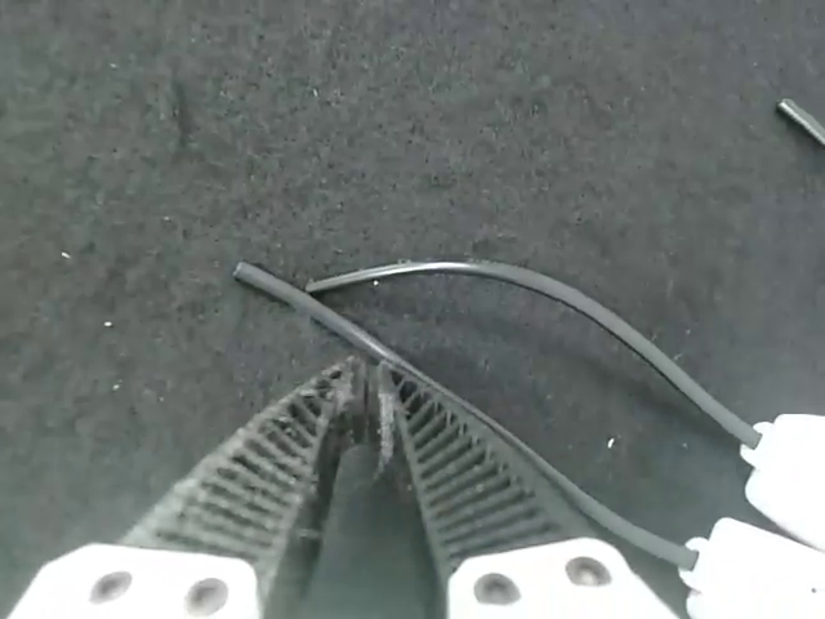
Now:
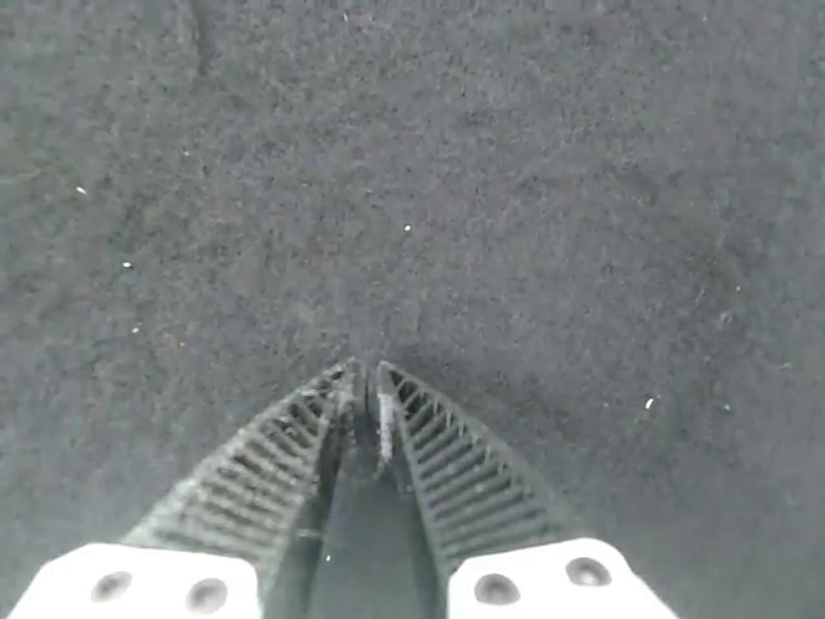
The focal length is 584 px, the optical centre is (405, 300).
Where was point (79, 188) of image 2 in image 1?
[64, 253]
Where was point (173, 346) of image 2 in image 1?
[153, 401]
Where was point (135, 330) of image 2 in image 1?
[117, 387]
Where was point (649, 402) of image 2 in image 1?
[609, 442]
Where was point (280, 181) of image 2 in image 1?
[256, 242]
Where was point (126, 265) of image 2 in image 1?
[109, 324]
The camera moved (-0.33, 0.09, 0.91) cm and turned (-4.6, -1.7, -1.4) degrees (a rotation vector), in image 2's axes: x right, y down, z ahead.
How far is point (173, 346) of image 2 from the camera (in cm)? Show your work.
Same point in image 1: (153, 401)
Lens distortion: small
Corrected for the turn = (153, 401) rotated by (4.6, 1.7, 1.4) degrees = (174, 347)
Disparity in x = 174 - 173 = 1 px, too small to triangulate
Estimated depth ≈ 13.3 cm
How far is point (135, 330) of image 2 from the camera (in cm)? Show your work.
Same point in image 1: (117, 387)
Lens distortion: small
Corrected for the turn = (117, 387) rotated by (4.6, 1.7, 1.4) degrees = (139, 332)
Disparity in x = 139 - 135 = 4 px, too small to triangulate
Estimated depth ≈ 13.3 cm
